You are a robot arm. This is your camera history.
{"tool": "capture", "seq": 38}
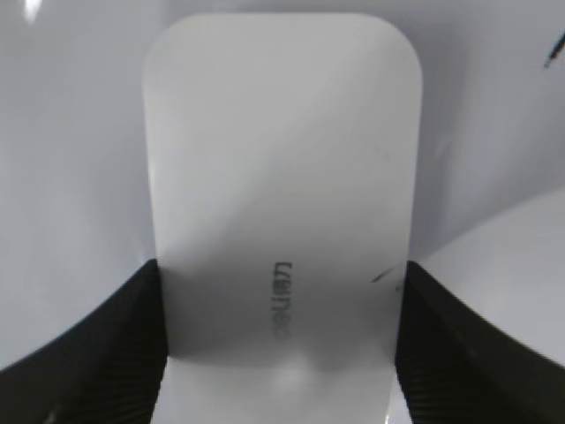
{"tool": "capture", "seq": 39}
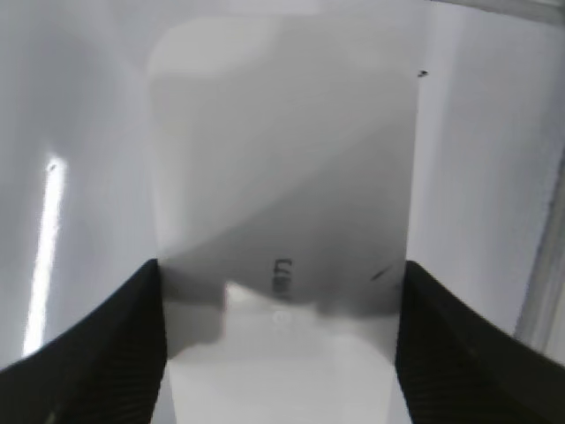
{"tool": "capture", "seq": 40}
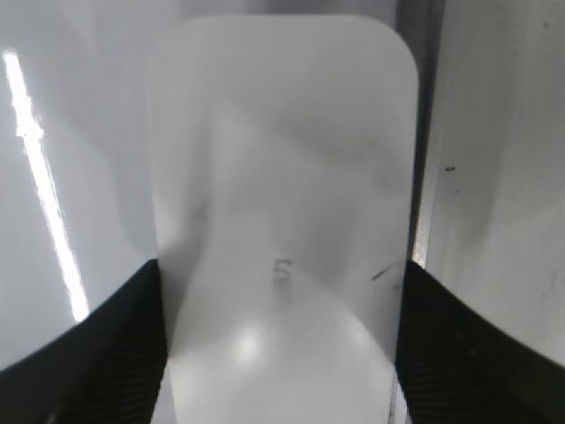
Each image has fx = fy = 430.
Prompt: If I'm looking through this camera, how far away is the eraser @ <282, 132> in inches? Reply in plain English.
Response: About 3.7in.

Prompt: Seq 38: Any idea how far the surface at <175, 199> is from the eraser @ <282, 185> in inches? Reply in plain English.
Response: Straight line: 1.0in.

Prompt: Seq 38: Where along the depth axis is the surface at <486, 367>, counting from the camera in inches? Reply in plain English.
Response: Roughly 2.8in from the viewpoint.

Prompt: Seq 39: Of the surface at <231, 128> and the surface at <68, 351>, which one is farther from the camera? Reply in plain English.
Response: The surface at <231, 128>, by depth.

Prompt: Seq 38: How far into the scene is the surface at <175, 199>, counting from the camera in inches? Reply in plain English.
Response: Depth: 4.0in.

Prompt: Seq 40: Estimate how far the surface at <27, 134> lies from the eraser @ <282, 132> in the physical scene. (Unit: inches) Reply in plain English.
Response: That's roughly 3.9in.

